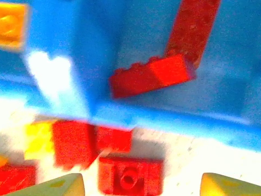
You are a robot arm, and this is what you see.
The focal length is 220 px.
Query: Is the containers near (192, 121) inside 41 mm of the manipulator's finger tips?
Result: no
